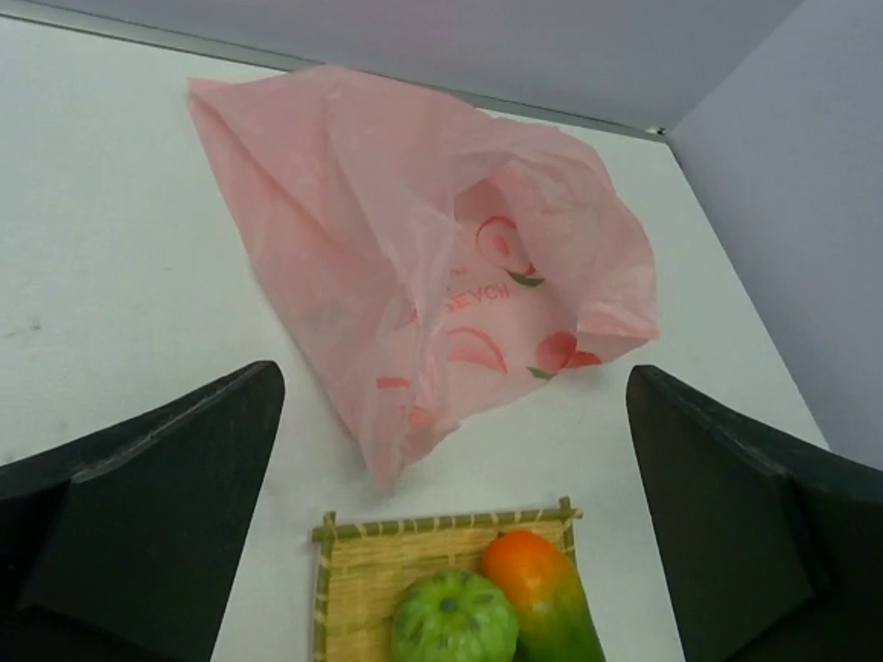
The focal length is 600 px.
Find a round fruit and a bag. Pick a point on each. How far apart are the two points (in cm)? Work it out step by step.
Round fruit: at (452, 620), depth ~ 35.5 cm
Bag: at (437, 267), depth ~ 36.9 cm
Offset across the image ~ 21.3 cm
Depth offset = 36.9 - 35.5 = 1.4 cm
Distance = sqrt(offset across the image**2 + depth offset**2) = sqrt(21.3**2 + 1.4**2) = 21.3 cm
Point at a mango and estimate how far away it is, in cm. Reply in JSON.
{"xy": [541, 601], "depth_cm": 39.4}
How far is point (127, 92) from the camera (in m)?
0.524
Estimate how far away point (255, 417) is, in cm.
13.3
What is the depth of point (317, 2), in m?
0.579
